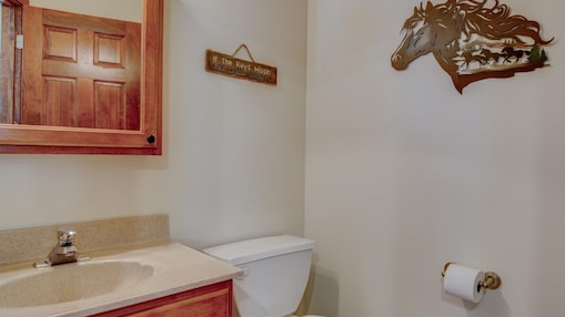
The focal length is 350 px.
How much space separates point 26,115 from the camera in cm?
114

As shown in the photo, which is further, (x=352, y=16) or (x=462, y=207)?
(x=352, y=16)

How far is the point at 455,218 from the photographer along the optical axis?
1430 mm

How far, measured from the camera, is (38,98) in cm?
117

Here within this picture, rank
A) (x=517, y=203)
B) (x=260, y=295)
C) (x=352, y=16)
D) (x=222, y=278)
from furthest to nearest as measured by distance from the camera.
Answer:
1. (x=352, y=16)
2. (x=260, y=295)
3. (x=517, y=203)
4. (x=222, y=278)

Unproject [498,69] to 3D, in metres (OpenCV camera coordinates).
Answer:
(0.84, -0.35, 1.31)

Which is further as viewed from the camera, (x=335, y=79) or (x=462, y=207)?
(x=335, y=79)

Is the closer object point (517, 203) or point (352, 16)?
point (517, 203)

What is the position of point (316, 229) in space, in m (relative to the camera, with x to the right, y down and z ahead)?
(0.20, 0.41, 1.98)

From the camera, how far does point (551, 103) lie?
1199 mm

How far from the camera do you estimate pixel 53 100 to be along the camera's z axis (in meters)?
1.20

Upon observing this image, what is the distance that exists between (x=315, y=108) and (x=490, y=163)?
949mm

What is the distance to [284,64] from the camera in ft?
6.26

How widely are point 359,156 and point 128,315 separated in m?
1.23

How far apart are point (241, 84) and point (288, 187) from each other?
616 mm

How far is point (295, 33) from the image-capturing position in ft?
6.41

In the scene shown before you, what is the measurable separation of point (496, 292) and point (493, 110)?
0.71 metres

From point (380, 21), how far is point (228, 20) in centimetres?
74

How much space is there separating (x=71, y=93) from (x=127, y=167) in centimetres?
32

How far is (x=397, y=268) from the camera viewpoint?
161 cm

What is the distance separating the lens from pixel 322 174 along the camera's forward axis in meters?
1.95

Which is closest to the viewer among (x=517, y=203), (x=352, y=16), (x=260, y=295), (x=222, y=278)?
(x=222, y=278)

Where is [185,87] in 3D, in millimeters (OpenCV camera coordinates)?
(-412, -308, 1522)
